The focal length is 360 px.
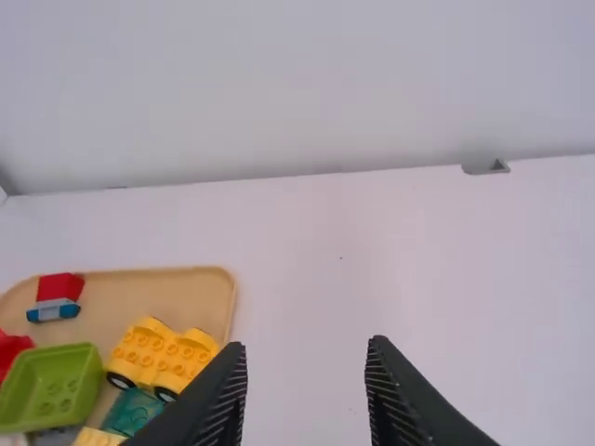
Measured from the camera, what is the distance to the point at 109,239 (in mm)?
483

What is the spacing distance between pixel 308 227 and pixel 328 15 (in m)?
0.263

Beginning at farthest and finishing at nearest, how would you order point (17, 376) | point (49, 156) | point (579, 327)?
point (49, 156) > point (579, 327) > point (17, 376)

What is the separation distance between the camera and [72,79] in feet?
1.613

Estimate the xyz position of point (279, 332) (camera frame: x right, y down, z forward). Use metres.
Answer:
(-0.026, 0.104, 0.356)

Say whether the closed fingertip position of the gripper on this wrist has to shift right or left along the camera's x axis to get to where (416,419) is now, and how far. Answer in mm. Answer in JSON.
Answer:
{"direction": "right", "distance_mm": 17}

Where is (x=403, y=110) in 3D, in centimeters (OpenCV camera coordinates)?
(14.0, -16.8, 52.2)

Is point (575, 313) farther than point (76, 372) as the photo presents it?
Yes

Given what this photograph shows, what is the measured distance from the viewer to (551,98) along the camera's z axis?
0.509 metres

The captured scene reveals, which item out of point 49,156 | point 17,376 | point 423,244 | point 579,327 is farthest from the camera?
point 49,156

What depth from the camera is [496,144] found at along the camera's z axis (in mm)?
556

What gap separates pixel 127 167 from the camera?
0.586 m

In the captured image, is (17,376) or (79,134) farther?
(79,134)

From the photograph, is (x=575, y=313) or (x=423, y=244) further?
(x=423, y=244)

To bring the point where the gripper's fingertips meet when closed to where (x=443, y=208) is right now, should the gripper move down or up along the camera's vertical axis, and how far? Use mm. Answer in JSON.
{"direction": "up", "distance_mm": 58}

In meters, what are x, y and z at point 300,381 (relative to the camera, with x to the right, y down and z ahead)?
(-0.004, 0.136, 0.318)

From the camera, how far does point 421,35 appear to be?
1.501ft

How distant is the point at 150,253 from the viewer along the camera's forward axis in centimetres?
45.6

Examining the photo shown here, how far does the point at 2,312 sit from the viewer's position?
396mm

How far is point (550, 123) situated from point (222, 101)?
1.582 feet

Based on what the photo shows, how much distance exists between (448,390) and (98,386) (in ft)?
0.982

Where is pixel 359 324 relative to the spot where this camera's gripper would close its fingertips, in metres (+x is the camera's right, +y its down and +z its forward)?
(0.052, 0.062, 0.261)

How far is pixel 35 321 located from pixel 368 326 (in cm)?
34.4

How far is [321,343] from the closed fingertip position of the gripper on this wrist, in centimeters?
26.1

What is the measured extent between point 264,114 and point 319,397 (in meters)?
0.385

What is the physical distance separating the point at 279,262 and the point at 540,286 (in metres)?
0.280

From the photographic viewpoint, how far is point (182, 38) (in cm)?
45.9
